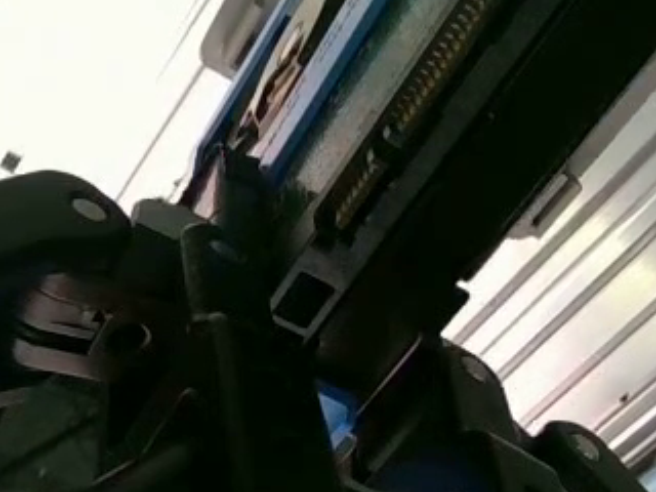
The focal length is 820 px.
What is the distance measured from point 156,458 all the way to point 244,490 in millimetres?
13

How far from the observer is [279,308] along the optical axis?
0.119 metres

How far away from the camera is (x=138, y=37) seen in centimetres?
40.9

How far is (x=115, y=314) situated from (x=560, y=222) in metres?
0.400

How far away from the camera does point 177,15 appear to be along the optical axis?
40.4 cm

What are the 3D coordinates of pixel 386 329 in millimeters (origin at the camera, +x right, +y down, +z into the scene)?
(9, 13, 124)

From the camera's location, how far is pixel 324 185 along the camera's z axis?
12.2cm

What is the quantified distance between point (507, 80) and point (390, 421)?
53 millimetres

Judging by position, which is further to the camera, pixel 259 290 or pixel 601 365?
pixel 601 365

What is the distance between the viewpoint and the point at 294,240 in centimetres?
12.3

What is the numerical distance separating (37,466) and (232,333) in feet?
5.567

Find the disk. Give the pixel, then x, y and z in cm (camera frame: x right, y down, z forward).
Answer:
[482, 44], at (2.0, -2.6, 10.8)

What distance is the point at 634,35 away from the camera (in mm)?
105

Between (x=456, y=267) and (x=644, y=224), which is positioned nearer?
(x=456, y=267)

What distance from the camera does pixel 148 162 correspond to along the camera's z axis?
441mm

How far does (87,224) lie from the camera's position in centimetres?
10.4

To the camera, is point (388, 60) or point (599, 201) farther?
point (599, 201)

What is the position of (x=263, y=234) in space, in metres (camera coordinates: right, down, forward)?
(-0.011, -0.002, 0.134)
